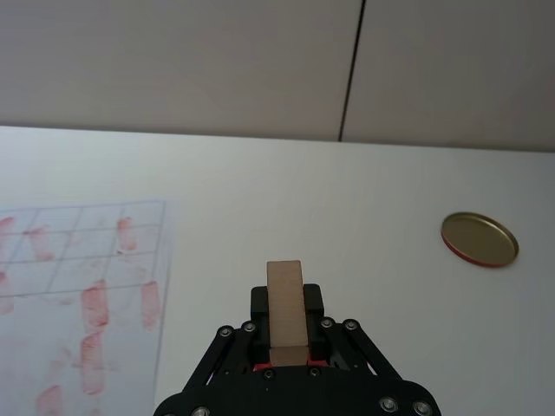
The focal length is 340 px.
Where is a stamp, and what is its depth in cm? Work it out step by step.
Pixel: (285, 299)
Opposite edges: (267, 314), (306, 312)
Size in the image = sqrt((306 - 267)^2 + (314 - 312)^2) = 39 px
Physical size: about 1.8 cm
Distance from the camera = focal length * physical size / size in the image = 340 * 1.8 / 39 = 15.7 cm
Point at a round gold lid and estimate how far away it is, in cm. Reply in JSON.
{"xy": [479, 240], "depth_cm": 30.0}
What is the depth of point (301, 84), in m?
0.367
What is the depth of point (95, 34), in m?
0.343
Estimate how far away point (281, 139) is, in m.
0.410
